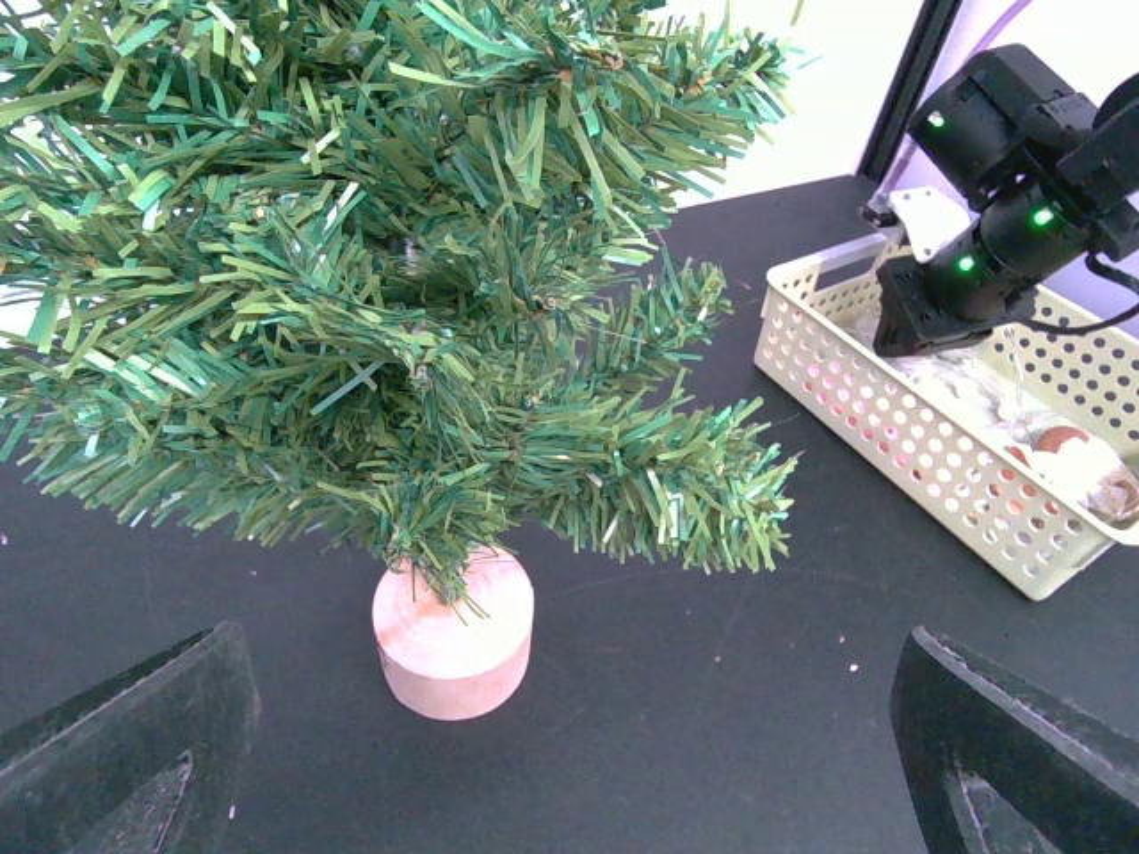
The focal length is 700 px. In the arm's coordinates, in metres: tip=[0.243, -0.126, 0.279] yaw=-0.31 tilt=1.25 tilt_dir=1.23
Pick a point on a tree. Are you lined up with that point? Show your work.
Tree: pixel (326, 241)
Spot straight below the gripper: below the image
Offset right in the image: about -0.060 m
Offset up in the image: about 0.101 m
Image right, in the arm's axes = (cos(yaw), sin(yaw)) = (cos(-0.31), sin(-0.31)) = (0.952, -0.305)
Image up, in the arm's axes = (-sin(yaw), cos(yaw)) = (0.305, 0.952)
Move = offset right * image right + offset up * image up = -0.060 * (0.952, -0.305) + 0.101 * (0.305, 0.952) = (-0.026, 0.114) m
Goal = tip + move = (0.243, -0.126) + (-0.026, 0.114) = (0.217, -0.012) m
Length of the move = sqrt((-0.026)^2 + 0.114^2) = 0.117 m
Lined up (within 0.02 m)? 0.117 >= 0.02, so no
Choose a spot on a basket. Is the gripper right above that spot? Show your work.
Basket: pixel (1029, 532)
Spot straight below the gripper: below the image
Offset right in the image: about 0.297 m
Offset up in the image: about 0.217 m
Image right, in the arm's axes = (cos(yaw), sin(yaw)) = (cos(-0.31), sin(-0.31)) = (0.952, -0.305)
Image up, in the arm's axes = (-sin(yaw), cos(yaw)) = (0.305, 0.952)
Move = offset right * image right + offset up * image up = 0.297 * (0.952, -0.305) + 0.217 * (0.305, 0.952) = (0.349, 0.116) m
Goal = tip + move = (0.243, -0.126) + (0.349, 0.116) = (0.592, -0.010) m
Length of the move = sqrt(0.349^2 + 0.116^2) = 0.368 m
Lined up (within 0.02 m)? 0.368 >= 0.02, so no
